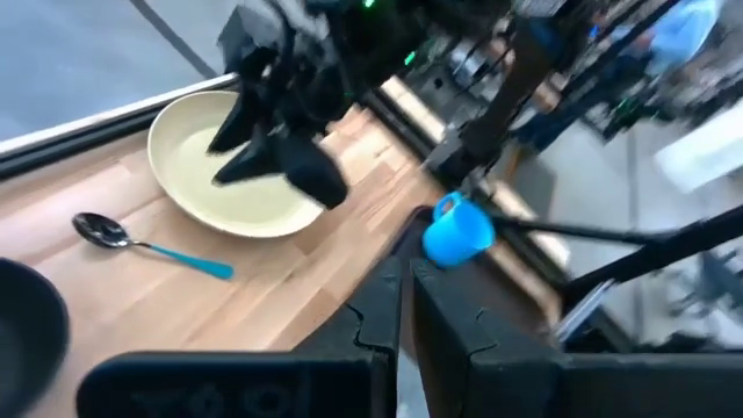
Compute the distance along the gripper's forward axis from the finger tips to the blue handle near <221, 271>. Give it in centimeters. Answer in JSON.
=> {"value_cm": 31.0}
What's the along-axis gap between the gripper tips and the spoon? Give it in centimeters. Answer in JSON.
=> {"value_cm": 27.3}
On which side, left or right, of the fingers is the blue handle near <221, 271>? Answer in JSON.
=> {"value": "left"}
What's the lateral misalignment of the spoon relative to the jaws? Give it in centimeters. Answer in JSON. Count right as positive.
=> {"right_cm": -30.6}
